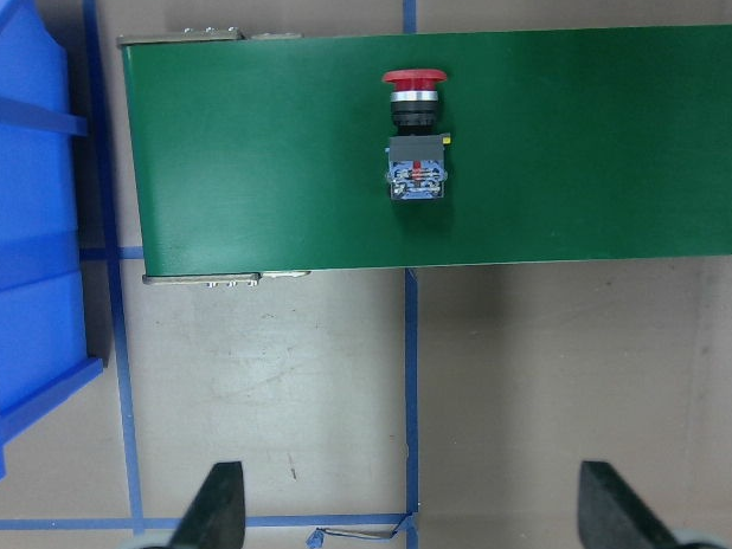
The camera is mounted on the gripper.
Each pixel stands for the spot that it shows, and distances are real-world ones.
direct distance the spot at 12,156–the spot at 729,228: 0.467 metres.
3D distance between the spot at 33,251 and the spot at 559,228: 0.354 metres.
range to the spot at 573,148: 0.357 metres.
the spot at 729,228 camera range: 0.364 metres.
